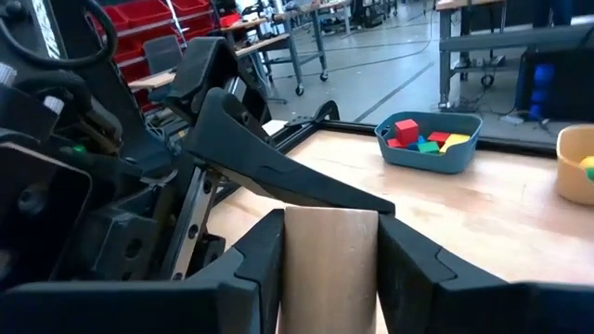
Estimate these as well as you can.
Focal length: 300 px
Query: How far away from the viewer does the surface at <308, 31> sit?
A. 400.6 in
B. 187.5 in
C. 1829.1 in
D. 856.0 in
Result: B.
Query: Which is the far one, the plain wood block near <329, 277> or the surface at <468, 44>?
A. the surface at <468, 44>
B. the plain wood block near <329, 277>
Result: A.
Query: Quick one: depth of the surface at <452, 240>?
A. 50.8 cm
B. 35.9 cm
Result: B.
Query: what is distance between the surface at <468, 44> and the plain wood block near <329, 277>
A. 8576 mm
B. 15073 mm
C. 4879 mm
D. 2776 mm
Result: D.
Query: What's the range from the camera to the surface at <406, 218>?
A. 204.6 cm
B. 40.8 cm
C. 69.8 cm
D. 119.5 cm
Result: B.
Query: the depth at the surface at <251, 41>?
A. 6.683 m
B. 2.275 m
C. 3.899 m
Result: C.
